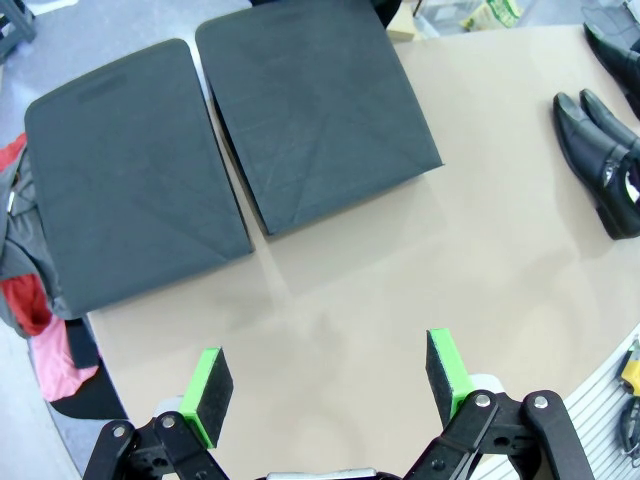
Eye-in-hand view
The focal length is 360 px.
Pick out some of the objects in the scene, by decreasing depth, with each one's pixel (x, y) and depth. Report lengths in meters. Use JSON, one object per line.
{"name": "pink cloth", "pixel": [58, 377], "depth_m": 0.735}
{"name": "black leather shoe", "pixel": [596, 110], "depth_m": 0.487}
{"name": "black leather shoe", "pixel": [602, 165], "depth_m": 0.439}

